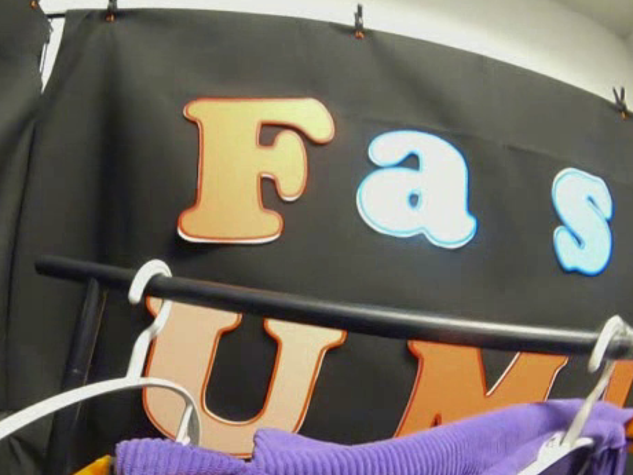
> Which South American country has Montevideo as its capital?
Uruguay
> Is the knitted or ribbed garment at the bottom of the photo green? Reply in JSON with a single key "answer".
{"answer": "no"}
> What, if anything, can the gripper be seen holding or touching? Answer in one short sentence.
No gripper is visible in the photo, so it can't be seen holding or touching anything.
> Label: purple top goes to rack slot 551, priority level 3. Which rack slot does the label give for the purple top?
Slot 551
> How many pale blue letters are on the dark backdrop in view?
Two letters
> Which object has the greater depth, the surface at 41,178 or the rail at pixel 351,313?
surface at 41,178
